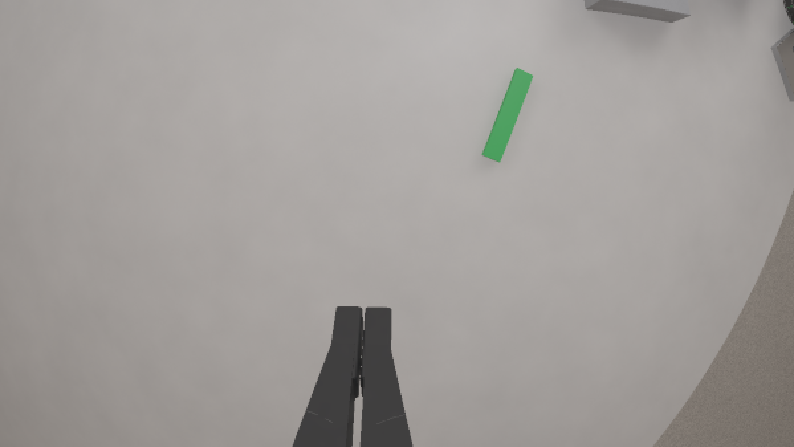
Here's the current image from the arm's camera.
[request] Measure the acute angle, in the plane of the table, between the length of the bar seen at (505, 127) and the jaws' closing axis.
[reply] 69 degrees
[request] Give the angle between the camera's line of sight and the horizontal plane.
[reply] 79 degrees
